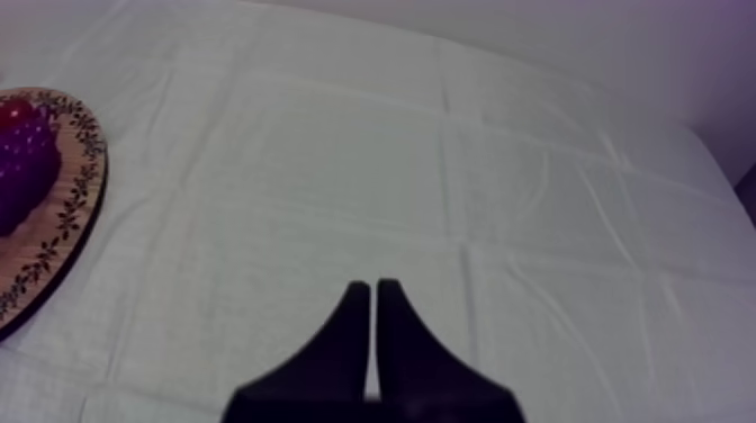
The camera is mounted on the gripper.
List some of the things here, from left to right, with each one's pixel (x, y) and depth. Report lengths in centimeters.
- purple grape bunch: [30, 160]; 25.7 cm
- round wooden board: [35, 259]; 24.4 cm

